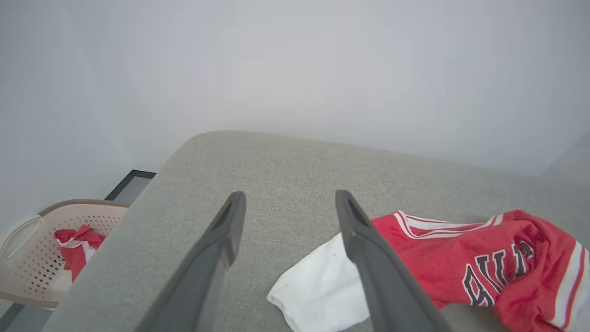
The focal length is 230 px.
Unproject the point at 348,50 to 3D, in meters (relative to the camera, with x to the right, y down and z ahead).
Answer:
(0.119, -0.240, 0.497)

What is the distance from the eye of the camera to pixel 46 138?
49.2 cm

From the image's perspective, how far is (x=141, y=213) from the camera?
31.5 cm

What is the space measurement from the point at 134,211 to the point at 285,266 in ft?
0.765

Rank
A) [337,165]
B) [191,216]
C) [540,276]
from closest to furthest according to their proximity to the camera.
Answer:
[540,276]
[191,216]
[337,165]

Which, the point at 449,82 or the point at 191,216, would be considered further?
the point at 449,82

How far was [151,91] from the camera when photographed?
60.3cm

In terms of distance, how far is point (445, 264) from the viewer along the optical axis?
211 mm

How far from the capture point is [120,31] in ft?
1.668

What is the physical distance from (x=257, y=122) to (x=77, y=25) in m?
0.485

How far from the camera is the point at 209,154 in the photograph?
16.34 inches

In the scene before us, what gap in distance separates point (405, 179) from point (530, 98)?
0.464m

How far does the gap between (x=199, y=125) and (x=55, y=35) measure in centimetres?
36.6

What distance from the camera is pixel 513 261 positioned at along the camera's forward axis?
8.55 inches

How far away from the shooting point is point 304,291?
231 millimetres

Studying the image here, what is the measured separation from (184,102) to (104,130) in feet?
0.947

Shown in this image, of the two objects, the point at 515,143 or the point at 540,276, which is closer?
the point at 540,276

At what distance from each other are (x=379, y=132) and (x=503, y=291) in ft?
1.501

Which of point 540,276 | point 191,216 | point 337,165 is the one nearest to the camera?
point 540,276

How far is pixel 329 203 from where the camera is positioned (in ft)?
1.068

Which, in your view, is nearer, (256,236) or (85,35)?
(256,236)

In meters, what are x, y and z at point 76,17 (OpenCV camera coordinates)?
(-0.508, -0.329, 0.491)

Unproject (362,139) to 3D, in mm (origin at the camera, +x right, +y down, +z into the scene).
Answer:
(188, -54, 631)
